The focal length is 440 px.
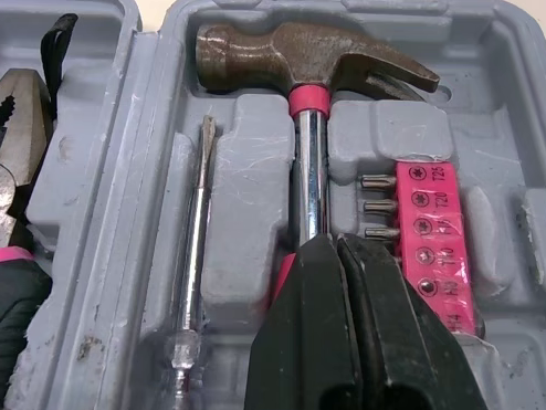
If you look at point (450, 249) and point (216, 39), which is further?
point (216, 39)

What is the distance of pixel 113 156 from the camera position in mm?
117

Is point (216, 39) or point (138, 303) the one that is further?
point (216, 39)

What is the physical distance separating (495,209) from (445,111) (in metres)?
0.04

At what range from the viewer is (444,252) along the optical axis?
104 millimetres

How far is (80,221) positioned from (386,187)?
0.08 metres

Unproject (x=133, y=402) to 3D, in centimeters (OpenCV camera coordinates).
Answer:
(-2.9, 4.1, 9.3)

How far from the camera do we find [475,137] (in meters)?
0.13

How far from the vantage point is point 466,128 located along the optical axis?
129 mm

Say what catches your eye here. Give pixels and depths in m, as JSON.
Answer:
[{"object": "pink bit holder", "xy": [429, 248], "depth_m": 0.105}, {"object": "thin screwdriver", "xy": [197, 225], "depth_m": 0.111}, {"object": "hammer", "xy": [307, 65], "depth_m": 0.130}]

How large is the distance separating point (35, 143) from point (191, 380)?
3.06 inches

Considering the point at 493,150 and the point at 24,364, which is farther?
the point at 493,150

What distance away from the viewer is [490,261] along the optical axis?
0.10 metres

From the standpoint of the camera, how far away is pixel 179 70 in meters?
0.13

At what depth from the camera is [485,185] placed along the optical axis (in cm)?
11.8

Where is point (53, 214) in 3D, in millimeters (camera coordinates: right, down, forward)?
(-55, 3, 112)

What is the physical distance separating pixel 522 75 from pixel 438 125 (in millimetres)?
36

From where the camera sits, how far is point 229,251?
0.351 feet
